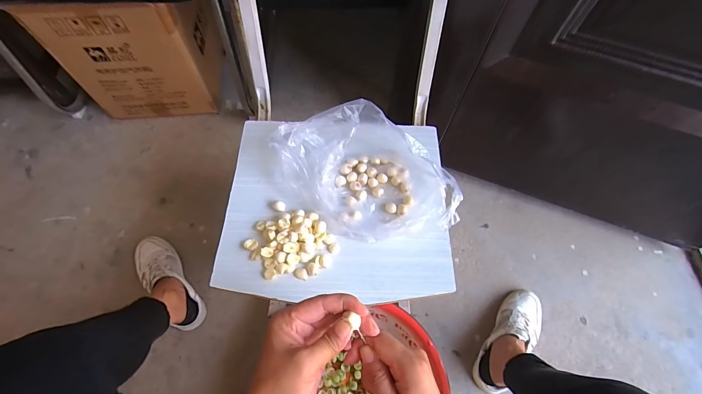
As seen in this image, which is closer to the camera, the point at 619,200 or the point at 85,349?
the point at 85,349

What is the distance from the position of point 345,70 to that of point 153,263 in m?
0.774

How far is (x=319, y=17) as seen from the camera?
3.316 feet

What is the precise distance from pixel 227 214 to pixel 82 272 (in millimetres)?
564

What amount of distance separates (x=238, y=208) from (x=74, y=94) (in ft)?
2.951

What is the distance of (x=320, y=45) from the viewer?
105.1 centimetres

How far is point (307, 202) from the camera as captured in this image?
1.611ft

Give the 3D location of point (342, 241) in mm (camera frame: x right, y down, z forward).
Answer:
(-12, 63, 478)

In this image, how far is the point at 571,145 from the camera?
2.260ft

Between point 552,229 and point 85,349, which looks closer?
point 85,349

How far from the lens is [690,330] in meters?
0.735

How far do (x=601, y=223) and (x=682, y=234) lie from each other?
15.2 centimetres

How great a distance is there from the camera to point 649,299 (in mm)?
780

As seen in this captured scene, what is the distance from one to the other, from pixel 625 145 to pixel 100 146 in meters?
1.331

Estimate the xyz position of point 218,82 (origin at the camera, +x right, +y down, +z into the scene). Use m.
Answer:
(-0.419, -0.362, 1.050)

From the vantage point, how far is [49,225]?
2.790 feet

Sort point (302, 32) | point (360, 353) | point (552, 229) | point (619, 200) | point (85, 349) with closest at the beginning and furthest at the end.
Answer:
1. point (360, 353)
2. point (85, 349)
3. point (619, 200)
4. point (552, 229)
5. point (302, 32)

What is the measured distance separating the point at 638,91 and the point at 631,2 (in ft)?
0.511

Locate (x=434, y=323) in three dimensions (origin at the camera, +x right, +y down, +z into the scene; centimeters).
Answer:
(18.8, 28.5, 75.2)

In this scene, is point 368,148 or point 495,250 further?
point 495,250

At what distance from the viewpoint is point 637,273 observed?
0.804 m

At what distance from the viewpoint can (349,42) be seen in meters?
1.032

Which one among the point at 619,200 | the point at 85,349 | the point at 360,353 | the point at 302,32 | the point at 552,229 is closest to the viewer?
the point at 360,353
